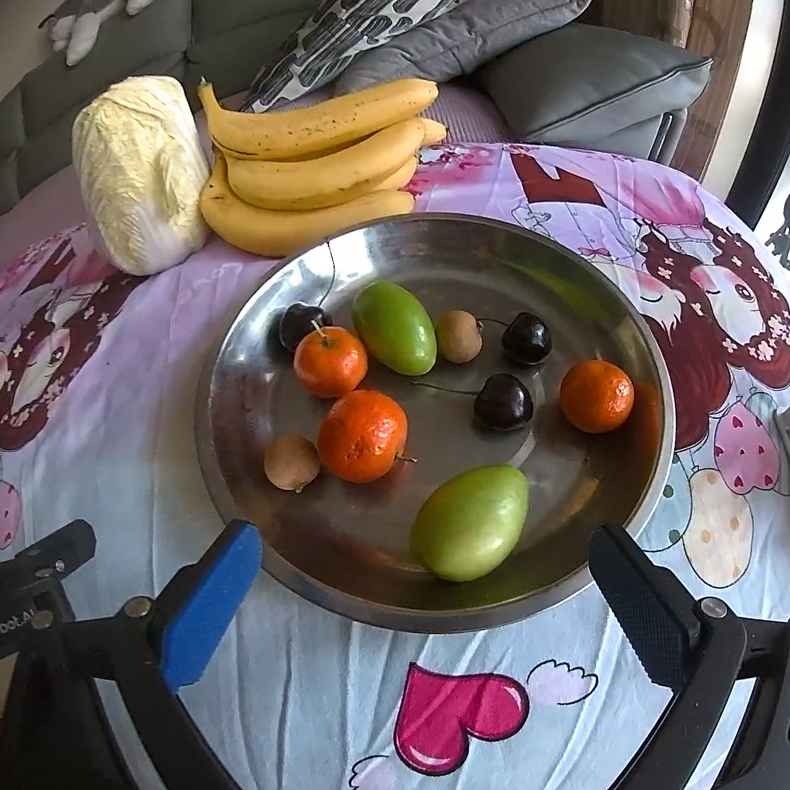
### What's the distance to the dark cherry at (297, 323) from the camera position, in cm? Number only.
20.8

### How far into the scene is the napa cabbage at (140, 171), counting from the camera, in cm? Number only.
18.0

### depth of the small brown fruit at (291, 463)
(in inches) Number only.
6.6

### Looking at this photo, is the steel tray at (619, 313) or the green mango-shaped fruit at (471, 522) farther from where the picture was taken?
steel tray

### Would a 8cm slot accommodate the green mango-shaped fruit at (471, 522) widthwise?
yes

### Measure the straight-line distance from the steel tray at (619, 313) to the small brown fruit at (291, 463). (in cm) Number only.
18.9

